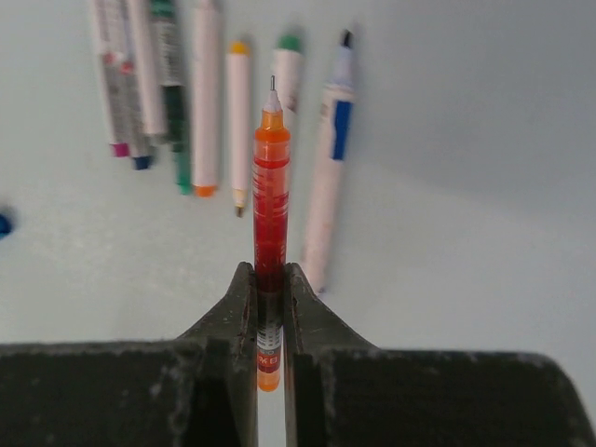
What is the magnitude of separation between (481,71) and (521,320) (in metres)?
0.131

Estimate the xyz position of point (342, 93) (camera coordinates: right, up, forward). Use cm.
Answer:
(2.0, 6.1, 18.9)

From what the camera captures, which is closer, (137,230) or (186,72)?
(186,72)

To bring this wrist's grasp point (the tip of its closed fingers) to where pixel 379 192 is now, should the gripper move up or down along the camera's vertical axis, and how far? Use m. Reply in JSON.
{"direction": "up", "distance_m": 0.034}

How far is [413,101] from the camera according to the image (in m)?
0.197

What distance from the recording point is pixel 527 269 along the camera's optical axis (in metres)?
0.213

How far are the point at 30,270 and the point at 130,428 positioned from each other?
0.275 metres

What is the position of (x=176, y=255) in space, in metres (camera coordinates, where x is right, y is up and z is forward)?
(-0.073, -0.019, 0.236)

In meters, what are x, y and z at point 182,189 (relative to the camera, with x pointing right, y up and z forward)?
(-0.064, 0.019, 0.218)

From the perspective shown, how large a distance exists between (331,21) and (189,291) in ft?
0.550

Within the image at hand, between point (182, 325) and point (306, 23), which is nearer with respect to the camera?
point (306, 23)

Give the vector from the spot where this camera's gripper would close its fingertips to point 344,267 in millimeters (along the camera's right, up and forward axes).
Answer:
(35, -6, 75)

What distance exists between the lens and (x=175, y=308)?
246mm

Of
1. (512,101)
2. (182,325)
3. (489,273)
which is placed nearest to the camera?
(512,101)

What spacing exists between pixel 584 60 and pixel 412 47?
0.075 meters

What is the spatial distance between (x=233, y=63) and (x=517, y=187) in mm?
152

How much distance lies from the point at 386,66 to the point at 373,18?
23 mm

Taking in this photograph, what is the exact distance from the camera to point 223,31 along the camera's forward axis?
198 millimetres

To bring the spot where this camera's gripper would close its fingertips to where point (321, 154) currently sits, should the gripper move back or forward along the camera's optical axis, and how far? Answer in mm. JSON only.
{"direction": "forward", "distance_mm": 48}

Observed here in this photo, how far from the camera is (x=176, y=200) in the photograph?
0.226 meters

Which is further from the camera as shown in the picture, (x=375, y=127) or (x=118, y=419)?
(x=375, y=127)

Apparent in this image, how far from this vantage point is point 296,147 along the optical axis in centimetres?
20.9

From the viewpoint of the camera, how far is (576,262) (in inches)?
8.21

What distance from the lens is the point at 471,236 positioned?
211 millimetres

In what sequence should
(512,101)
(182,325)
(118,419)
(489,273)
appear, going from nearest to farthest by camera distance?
(118,419), (512,101), (489,273), (182,325)

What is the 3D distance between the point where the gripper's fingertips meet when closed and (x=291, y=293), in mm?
41

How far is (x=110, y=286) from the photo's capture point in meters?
0.247
